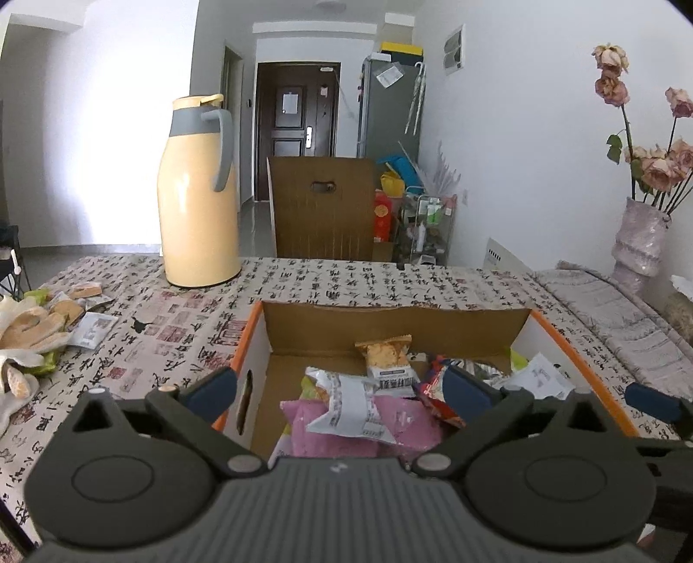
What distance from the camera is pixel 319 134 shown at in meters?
4.28

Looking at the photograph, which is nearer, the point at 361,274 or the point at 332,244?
the point at 361,274

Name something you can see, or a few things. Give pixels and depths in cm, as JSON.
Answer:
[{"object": "yellow thermos jug", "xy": [196, 194], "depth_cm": 44.1}, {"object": "white wrapped snack", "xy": [351, 404], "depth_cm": 20.1}, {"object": "biscuit packet", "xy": [387, 357], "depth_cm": 32.3}, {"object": "calligraphy-print cloth", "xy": [329, 282], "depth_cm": 54.9}, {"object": "pink packet", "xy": [406, 422], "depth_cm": 24.9}]

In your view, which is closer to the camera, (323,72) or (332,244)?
(332,244)

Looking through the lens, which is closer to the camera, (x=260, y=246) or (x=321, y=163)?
(x=321, y=163)

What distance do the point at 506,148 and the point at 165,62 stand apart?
2.61 metres

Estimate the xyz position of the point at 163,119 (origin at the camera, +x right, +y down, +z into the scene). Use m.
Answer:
(-1.470, -1.413, 2.118)

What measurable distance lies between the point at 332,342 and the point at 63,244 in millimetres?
3716

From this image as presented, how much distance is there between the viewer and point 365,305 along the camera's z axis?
1.599 ft

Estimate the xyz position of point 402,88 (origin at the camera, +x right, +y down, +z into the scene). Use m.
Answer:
(0.560, -1.830, 2.508)

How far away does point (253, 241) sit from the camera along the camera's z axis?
113.96 inches

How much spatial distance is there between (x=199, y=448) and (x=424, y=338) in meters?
0.32

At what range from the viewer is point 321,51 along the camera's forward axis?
3.64 metres

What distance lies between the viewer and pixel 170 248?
18.69 inches

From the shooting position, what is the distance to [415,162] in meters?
2.80

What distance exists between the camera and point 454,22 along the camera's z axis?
5.282 ft

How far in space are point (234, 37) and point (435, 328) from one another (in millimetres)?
3969

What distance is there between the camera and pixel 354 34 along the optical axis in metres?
3.42
